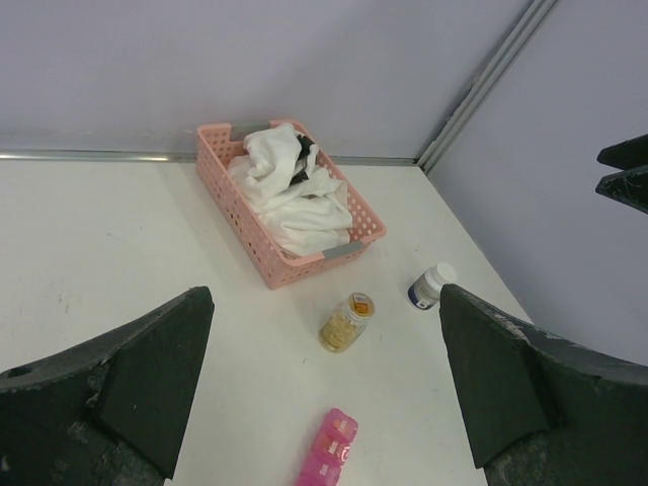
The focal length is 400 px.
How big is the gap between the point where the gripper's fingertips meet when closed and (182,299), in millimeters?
50

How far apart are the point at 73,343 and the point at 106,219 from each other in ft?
0.616

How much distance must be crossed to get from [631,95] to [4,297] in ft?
3.166

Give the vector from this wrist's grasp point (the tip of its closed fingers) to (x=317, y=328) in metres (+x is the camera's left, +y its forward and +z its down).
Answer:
(0.016, 0.428, 0.107)

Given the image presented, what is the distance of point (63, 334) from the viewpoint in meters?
0.438

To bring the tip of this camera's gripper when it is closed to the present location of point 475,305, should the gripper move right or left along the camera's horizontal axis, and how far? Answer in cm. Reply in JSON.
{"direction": "right", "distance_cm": 4.5}

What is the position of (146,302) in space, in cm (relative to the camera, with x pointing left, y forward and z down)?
(23.4, 50.0, 7.6)

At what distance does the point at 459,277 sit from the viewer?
30.75 inches

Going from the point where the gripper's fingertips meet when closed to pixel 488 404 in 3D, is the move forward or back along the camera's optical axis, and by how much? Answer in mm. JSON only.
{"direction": "back", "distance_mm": 46}

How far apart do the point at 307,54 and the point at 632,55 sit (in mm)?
552

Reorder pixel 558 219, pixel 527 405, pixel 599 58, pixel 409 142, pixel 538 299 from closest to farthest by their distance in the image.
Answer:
pixel 527 405
pixel 599 58
pixel 558 219
pixel 538 299
pixel 409 142

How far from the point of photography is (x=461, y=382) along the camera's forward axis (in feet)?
0.407

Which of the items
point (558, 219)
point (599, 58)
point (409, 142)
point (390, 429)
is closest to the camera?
point (390, 429)

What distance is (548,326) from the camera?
834 mm

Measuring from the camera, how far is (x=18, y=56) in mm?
492

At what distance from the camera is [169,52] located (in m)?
0.565

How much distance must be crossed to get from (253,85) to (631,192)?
0.566 m

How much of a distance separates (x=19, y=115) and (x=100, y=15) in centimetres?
18.9

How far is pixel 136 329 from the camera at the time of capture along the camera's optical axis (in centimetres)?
10.0

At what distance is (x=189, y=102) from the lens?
2.114ft

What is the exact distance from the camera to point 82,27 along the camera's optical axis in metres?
0.495

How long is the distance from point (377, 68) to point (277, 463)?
0.678 metres

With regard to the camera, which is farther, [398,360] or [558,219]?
[558,219]

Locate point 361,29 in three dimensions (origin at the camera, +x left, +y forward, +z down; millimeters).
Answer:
(-54, 672, -364)

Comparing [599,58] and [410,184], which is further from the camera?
[410,184]

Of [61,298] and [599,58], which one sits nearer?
[61,298]

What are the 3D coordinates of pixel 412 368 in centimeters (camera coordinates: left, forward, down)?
(-12.5, 60.0, 19.1)
